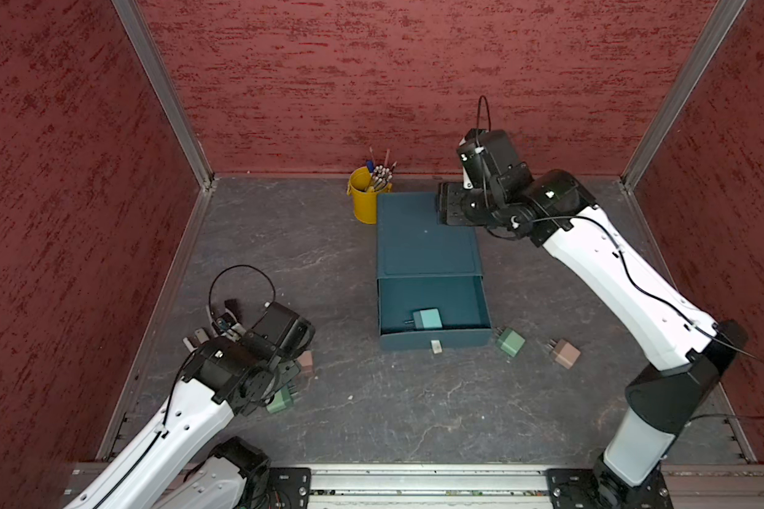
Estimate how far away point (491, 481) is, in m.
0.78
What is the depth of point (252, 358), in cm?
53.3
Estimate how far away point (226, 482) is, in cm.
61.2
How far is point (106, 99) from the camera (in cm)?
85.3
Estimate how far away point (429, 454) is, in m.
0.80
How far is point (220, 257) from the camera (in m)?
1.07
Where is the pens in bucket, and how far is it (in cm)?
(382, 175), 100.4 cm
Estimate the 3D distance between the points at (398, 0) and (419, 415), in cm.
80.8
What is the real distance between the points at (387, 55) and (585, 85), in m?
0.47
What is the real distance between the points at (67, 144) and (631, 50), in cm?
112.5
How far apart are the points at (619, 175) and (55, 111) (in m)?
1.31
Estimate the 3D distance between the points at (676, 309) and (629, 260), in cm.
6.4
